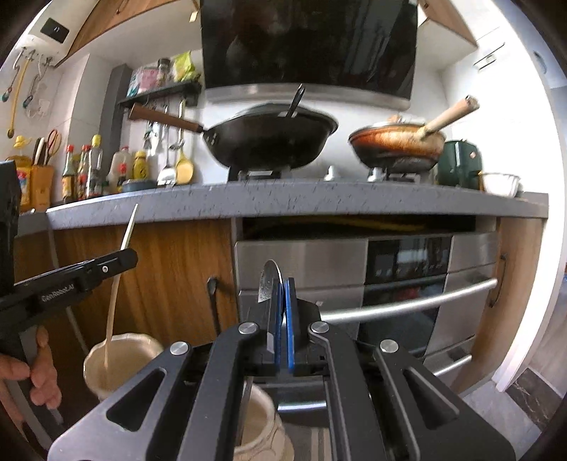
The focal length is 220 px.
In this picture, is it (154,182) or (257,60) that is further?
(257,60)

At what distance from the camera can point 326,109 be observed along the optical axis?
32.12 inches

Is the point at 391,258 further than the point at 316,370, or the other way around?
the point at 391,258

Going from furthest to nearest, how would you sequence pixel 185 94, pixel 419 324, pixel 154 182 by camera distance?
pixel 185 94, pixel 154 182, pixel 419 324

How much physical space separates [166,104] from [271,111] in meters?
0.652

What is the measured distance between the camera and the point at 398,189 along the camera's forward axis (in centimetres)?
27.6

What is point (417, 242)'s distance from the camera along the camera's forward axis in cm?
32.3

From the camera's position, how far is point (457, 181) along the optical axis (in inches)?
27.19

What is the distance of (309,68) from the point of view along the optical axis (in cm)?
67.6

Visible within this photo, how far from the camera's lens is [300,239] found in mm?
319

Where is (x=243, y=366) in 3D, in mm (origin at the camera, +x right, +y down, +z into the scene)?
(-13, 47, 65)

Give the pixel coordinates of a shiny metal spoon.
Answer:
[270,279]

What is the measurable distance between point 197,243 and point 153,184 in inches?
16.69

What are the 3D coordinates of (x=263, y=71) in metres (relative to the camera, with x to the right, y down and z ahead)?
(-0.066, -0.629, 0.682)

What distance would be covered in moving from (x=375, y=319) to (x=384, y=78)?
36.35 inches

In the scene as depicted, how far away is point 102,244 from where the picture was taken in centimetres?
30.7

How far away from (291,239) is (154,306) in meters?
0.271

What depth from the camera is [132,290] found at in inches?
12.70
